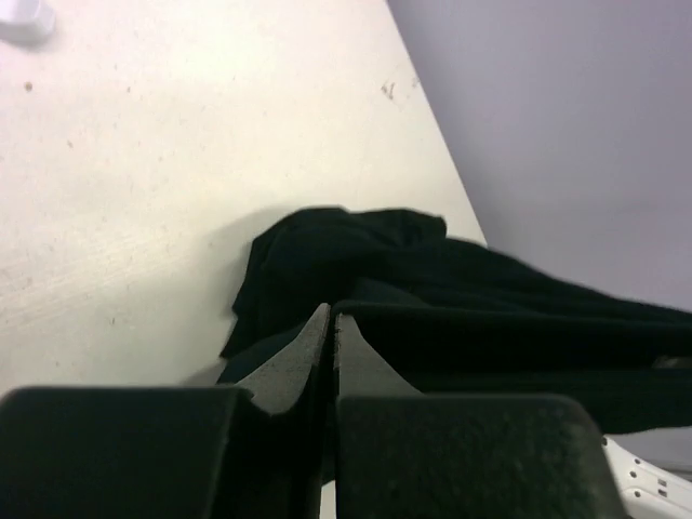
### Please report the distance between the lens and pixel (423, 61).
a: 70.9cm
b: 38.6cm
a

### Estimate depth: pixel (457, 110).
a: 35.5cm
b: 25.2cm
c: 50.0cm
d: 70.6cm
d

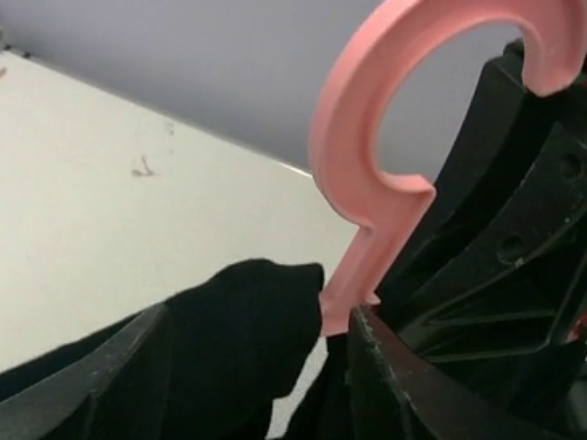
### Please report the distance between the lens and pixel (471, 53).
a: 114.0cm
b: 64.9cm
b

### Estimate depth: pixel (147, 124).
a: 79.0cm
b: 377.9cm
c: 224.3cm
d: 133.2cm
a

